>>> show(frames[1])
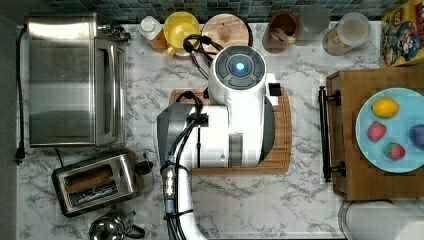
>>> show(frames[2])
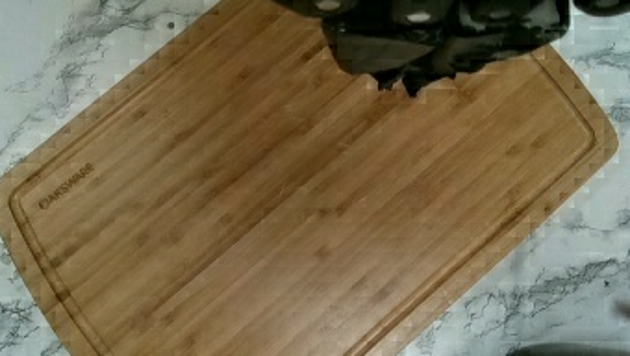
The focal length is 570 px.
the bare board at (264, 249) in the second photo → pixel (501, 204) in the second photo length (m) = 0.18
